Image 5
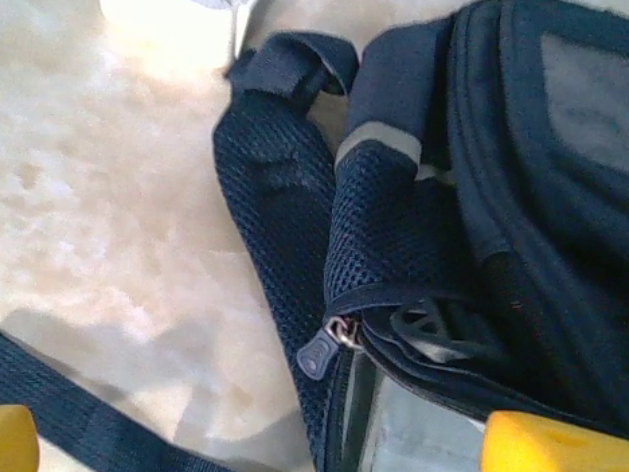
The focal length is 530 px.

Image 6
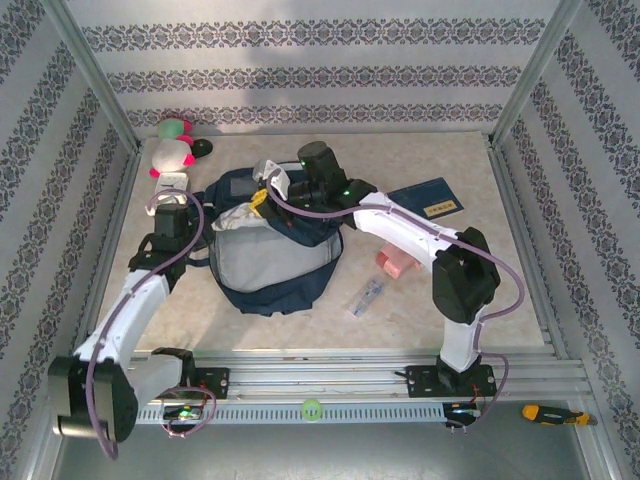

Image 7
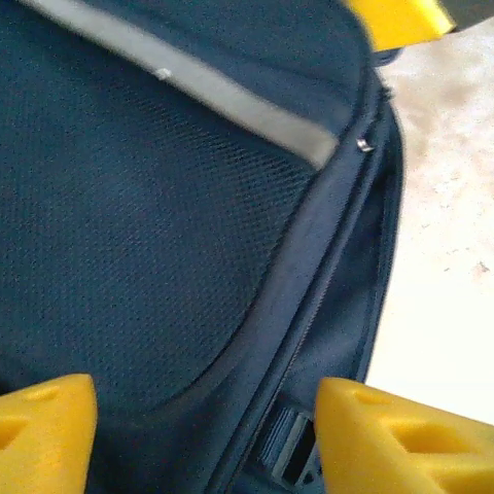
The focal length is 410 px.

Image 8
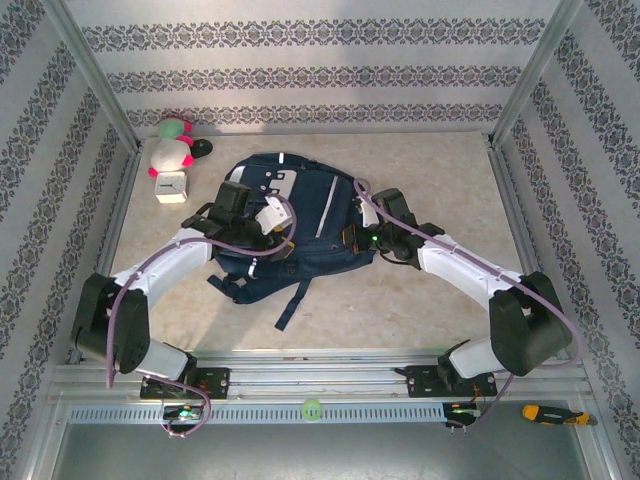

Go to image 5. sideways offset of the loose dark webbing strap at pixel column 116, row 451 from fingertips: left: 5.8 cm
